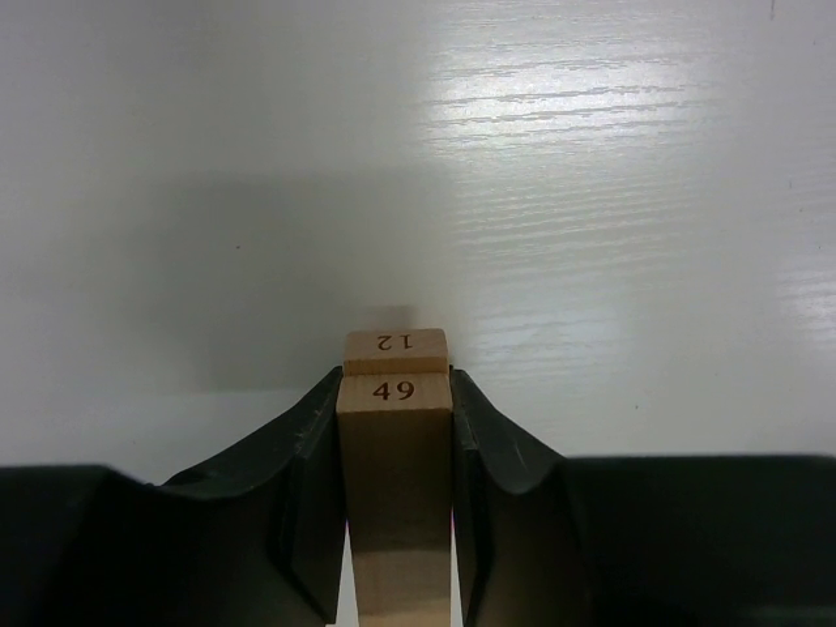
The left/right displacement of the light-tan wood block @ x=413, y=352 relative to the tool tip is 4 millimeters right.
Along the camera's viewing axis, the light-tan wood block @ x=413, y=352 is 122 millimeters out.
